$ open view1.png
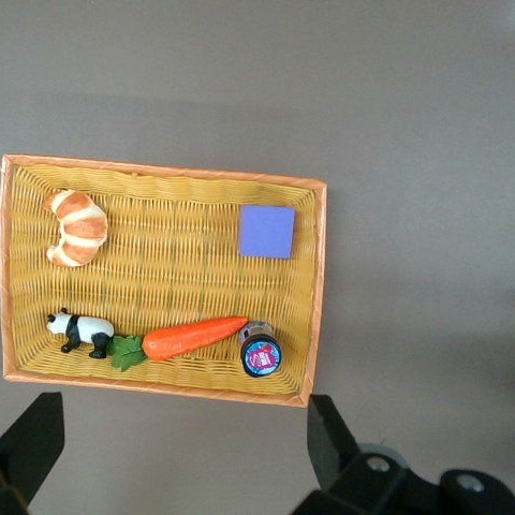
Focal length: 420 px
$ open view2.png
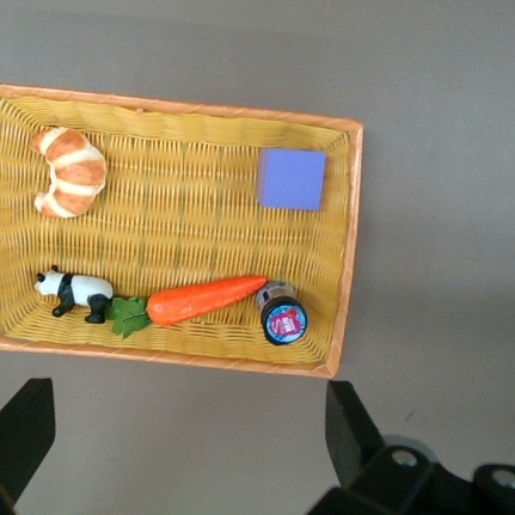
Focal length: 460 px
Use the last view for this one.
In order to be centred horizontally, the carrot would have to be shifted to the right.
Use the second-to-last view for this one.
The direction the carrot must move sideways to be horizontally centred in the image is right.
